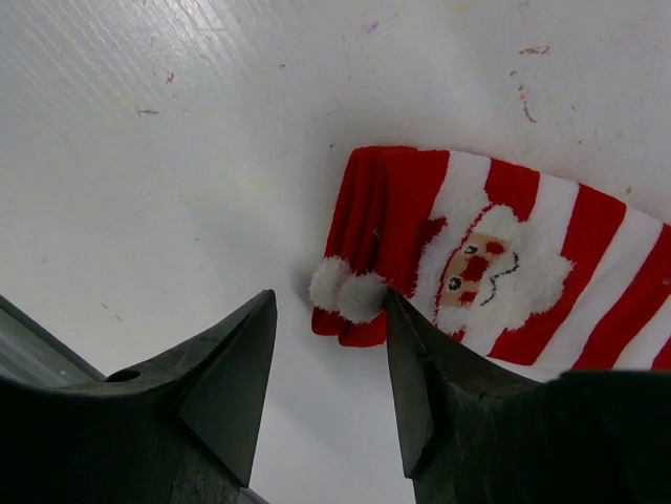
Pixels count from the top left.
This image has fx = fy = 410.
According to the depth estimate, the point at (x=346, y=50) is 0.126 m from the camera.
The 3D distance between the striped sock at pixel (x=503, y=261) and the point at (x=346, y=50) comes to 0.090 m.
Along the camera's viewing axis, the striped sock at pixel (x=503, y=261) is 0.150 m out.
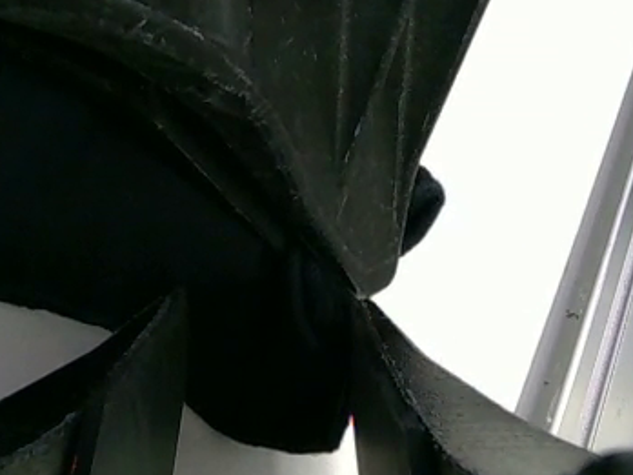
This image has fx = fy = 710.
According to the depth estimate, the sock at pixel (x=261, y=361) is 0.160 m from the camera.
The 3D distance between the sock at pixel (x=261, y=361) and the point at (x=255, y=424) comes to 0.014 m.
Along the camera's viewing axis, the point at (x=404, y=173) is 0.146 m out.
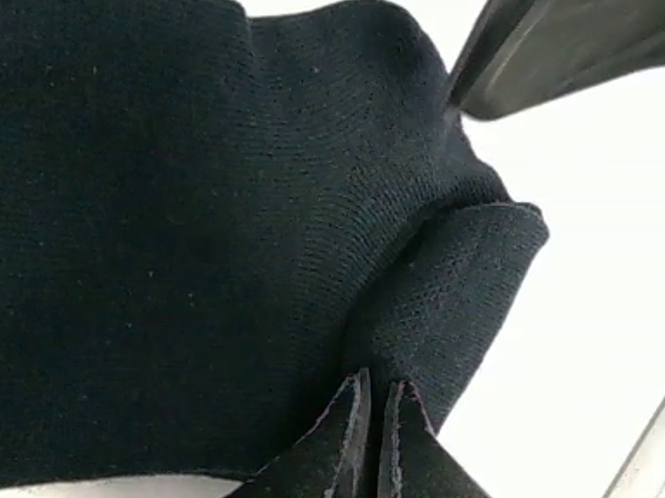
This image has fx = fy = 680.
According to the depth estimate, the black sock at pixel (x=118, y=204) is 0.121 m from the camera.
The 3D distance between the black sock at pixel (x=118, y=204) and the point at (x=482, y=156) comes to 0.096 m.
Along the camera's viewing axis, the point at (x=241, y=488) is 0.086 m out.
